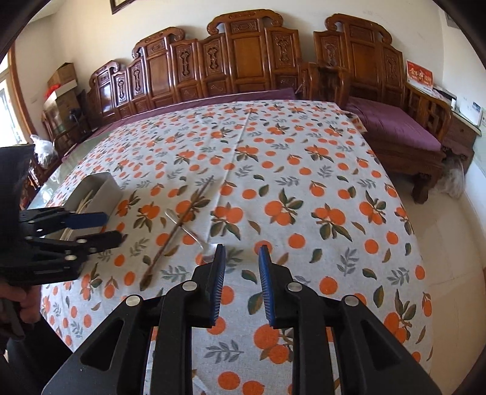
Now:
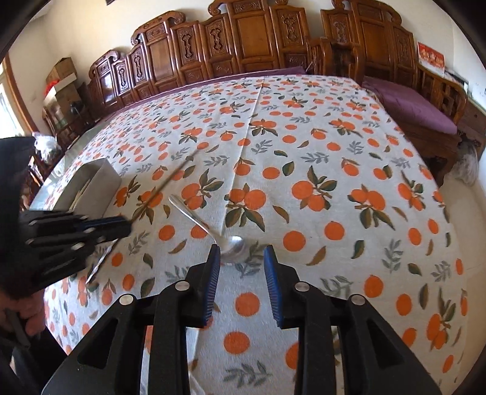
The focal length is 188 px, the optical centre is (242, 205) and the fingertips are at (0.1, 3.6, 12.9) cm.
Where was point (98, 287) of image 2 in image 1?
[101, 283]
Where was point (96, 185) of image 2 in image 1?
[101, 197]
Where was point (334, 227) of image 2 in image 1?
[297, 238]
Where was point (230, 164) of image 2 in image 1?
[216, 185]
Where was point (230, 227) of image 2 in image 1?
[213, 236]
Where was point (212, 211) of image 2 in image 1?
[200, 223]
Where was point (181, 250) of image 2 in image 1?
[174, 253]
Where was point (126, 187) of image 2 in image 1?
[127, 199]
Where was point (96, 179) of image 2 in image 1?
[101, 191]
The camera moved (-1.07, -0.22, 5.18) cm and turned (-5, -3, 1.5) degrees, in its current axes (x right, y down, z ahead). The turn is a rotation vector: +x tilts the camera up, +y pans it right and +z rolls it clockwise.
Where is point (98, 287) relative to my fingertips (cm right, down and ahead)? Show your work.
In image 1: (101, 283)
Lens distortion: significant, but it mostly cancels in the depth
Corrected for the turn = (101, 283) rotated by (5, 3, -1.5) degrees = (122, 265)
Disparity in x = 122 − 98 = 24 px
Pixels from centre = 122 − 242 = -120 px
Depth = (focal length × move right − pixels from centre × move ahead) / disparity = (188 × (-1.07) − (-120) × 5.18) / 24 = (-201.16 − (-621.6)) / 24 = 420.44 / 24 = 17.5 cm
Right of the camera ≈ -18.9 cm
Down from the camera ≈ 10.9 cm
From the fingertips = (right, down, depth) − fingertips = (-18.9, 10.9, 17.5) − (0.1, 3.6, 12.9) = (-19.0, 7.3, 4.6) cm
Between the fingers? no
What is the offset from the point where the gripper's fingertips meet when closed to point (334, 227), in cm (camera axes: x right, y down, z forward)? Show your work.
In image 1: (297, 238)
Lens distortion: too large to triangulate
Depth ≈ 16.4 cm
Right of the camera ≈ 8.9 cm
Down from the camera ≈ 2.2 cm
From the fingertips = (right, down, depth) − fingertips = (8.9, 2.2, 16.4) − (0.1, 3.6, 12.9) = (8.8, -1.4, 3.5) cm
Between the fingers? no
